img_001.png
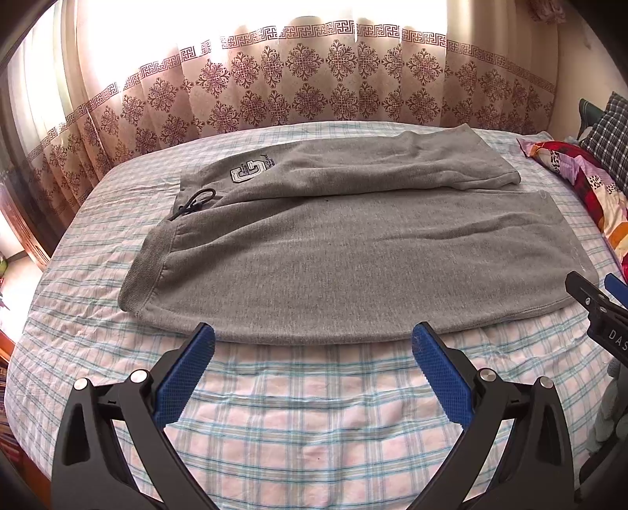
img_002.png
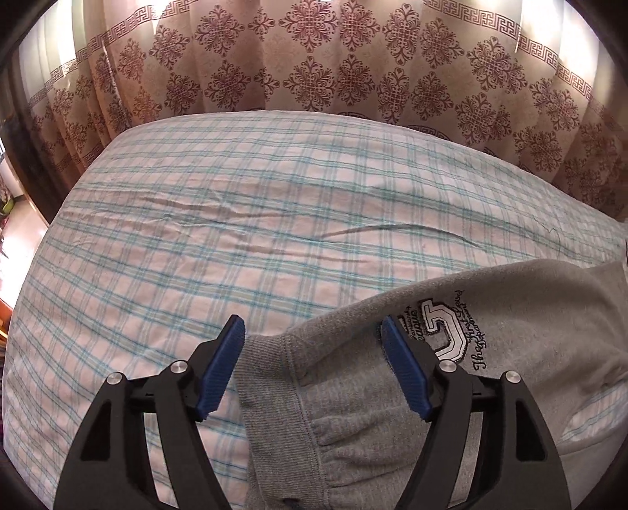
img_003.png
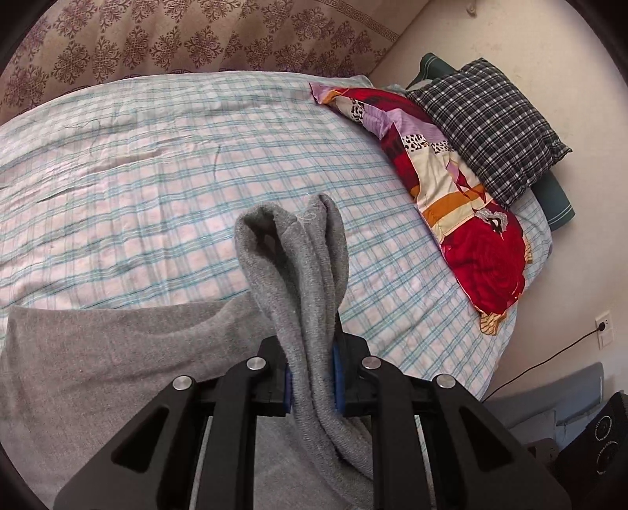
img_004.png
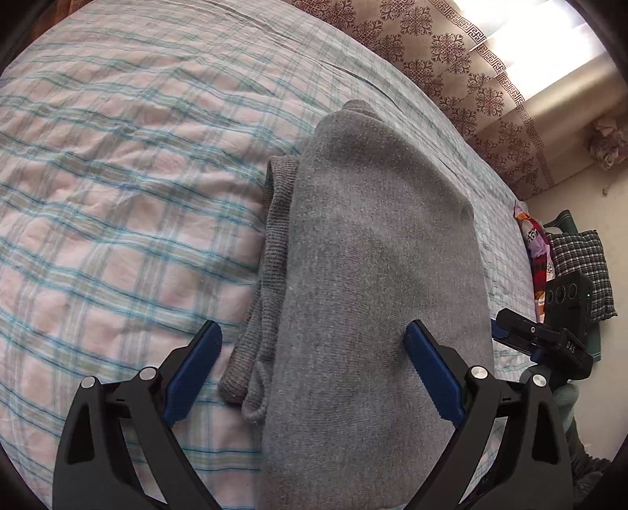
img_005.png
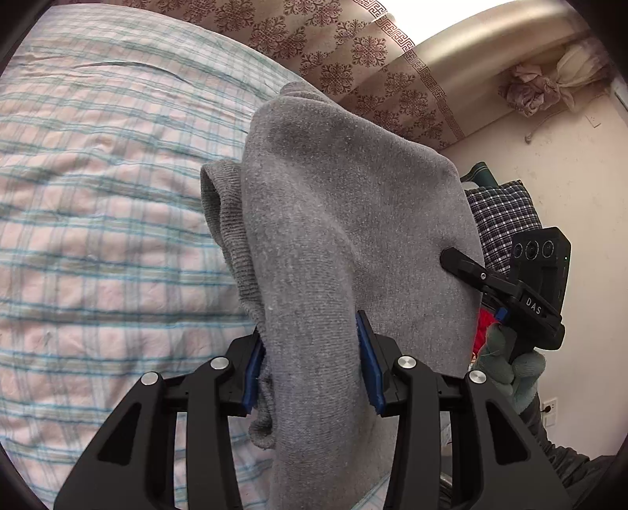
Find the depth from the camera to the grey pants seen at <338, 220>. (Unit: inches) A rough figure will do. 5 inches
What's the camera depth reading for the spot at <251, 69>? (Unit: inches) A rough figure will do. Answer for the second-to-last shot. 7 inches
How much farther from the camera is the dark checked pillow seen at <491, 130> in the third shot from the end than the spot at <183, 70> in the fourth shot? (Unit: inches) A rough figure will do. 12 inches
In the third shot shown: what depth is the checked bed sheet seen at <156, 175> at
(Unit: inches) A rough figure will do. 10 inches
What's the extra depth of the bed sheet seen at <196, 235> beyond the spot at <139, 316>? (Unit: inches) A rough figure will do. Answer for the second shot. 2 inches
